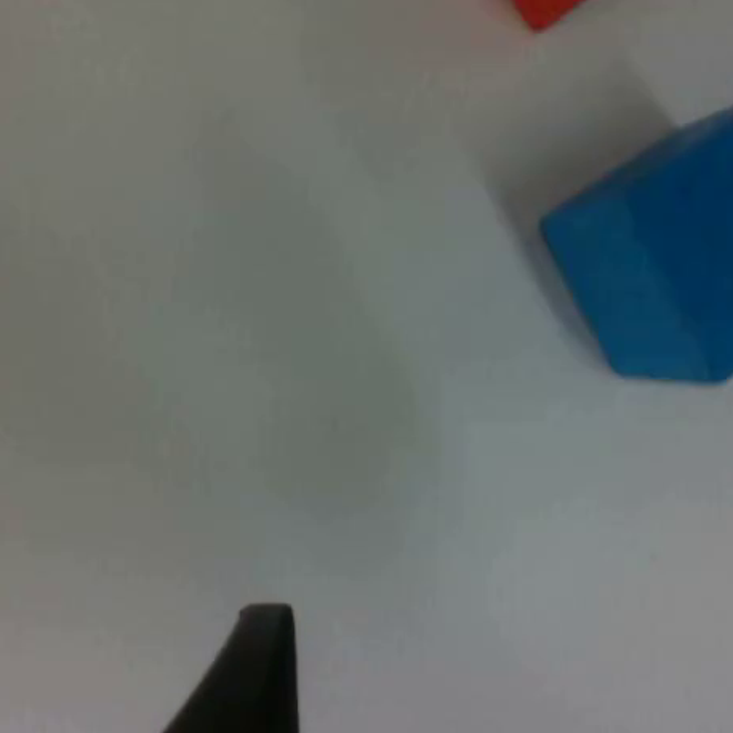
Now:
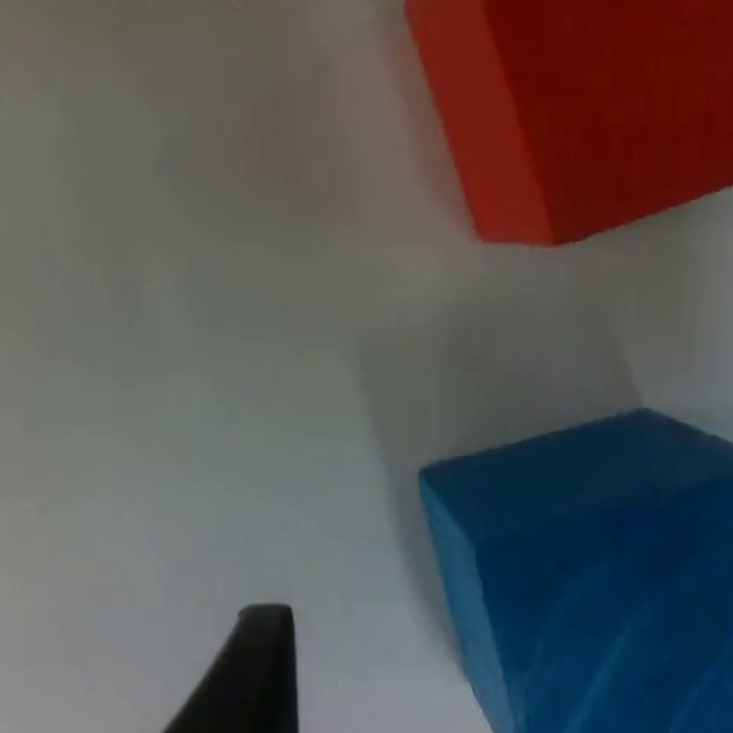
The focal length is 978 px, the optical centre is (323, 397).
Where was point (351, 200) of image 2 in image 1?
[448, 41]
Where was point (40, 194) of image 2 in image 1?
[239, 94]
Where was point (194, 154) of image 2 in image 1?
[334, 38]
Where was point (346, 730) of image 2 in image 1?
[552, 426]
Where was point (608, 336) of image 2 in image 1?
[649, 89]
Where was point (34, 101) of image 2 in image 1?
[219, 30]
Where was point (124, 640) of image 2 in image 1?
[379, 402]
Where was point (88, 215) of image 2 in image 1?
[275, 100]
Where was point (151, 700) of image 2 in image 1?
[410, 441]
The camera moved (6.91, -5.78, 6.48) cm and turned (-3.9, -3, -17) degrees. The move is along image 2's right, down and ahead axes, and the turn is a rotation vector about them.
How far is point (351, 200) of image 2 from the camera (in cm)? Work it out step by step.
In image 1: (448, 41)
Lens distortion: small
Corrected for the turn = (448, 41) rotated by (3.9, 3, 17) degrees = (617, 23)
Disparity in x = 617 - 351 = 266 px
Pixels from centre = 617 - 323 = 294 px
Depth = (focal length * move right - pixels from centre * move ahead) / disparity = (978 * 6.91 - 294 * 6.48) / 266 = (6757.98 - 1905.12) / 266 = 4852.86 / 266 = 18.2 cm
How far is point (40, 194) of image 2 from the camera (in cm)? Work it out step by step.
In image 1: (239, 94)
Lens distortion: small
Corrected for the turn = (239, 94) rotated by (3.9, 3, 17) degrees = (393, 16)
Disparity in x = 393 - 40 = 353 px
Pixels from centre = 393 - 323 = 70 px
Depth = (focal length * move right - pixels from centre * move ahead) / disparity = (978 * 6.91 - 70 * 6.48) / 353 = (6757.98 - 453.6) / 353 = 6304.38 / 353 = 17.9 cm
